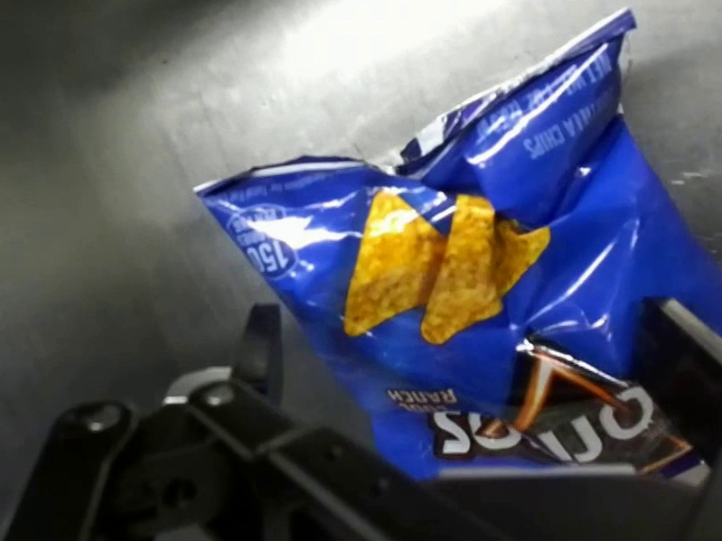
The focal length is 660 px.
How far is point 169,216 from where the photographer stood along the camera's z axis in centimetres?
22.2

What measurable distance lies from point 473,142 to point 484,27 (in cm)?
5.5

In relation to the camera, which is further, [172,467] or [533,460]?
[533,460]

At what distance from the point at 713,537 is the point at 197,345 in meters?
0.180

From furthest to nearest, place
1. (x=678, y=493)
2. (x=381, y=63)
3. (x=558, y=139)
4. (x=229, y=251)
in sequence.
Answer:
1. (x=229, y=251)
2. (x=381, y=63)
3. (x=558, y=139)
4. (x=678, y=493)

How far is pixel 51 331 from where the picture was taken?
171 millimetres

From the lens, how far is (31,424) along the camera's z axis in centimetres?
15.6

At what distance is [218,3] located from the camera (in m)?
0.207

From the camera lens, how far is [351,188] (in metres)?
0.173

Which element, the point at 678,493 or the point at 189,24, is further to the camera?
the point at 189,24

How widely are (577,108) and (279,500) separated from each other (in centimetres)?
11.3

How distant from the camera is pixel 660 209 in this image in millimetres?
168

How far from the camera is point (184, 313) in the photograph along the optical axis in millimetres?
225

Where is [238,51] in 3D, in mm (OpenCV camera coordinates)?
(-40, -71, 212)

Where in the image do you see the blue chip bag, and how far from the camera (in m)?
(464,271), 0.169 m

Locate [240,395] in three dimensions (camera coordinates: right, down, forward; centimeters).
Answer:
(-2.0, 2.1, 11.1)

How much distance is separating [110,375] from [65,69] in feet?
0.307

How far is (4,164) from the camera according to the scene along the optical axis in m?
0.173
